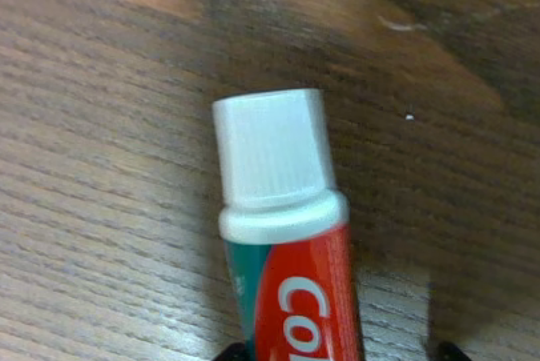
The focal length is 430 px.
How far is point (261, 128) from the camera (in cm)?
7.4
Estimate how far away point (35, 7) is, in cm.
8.0
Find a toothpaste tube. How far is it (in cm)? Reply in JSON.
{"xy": [283, 217], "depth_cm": 7.3}
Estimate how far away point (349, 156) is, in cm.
8.7
